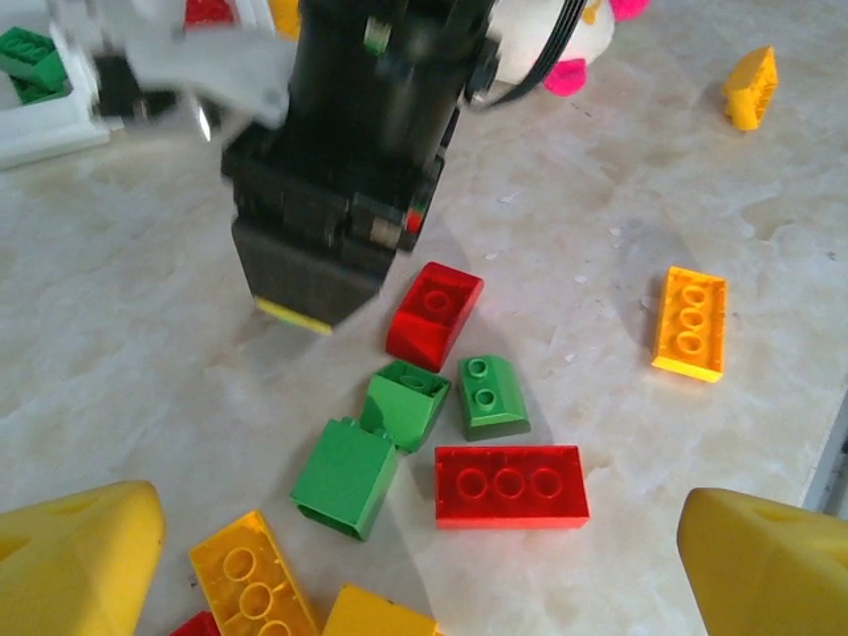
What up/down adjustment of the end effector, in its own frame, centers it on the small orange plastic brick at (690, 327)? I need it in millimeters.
Down by 51 mm
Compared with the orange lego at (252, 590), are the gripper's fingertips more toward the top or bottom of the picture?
Top
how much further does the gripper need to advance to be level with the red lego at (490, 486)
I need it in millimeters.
102 mm
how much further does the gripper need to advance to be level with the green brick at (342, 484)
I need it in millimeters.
95 mm
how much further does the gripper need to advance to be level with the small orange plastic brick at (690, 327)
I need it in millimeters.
177 mm
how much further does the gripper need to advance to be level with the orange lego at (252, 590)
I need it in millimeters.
68 mm
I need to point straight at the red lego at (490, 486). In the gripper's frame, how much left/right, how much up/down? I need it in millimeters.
Right by 31 mm, down by 91 mm
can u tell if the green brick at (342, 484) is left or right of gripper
Left
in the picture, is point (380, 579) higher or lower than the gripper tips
Lower
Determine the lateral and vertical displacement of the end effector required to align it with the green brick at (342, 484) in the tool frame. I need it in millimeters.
Left by 32 mm, down by 83 mm
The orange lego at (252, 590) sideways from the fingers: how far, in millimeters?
Left by 66 mm
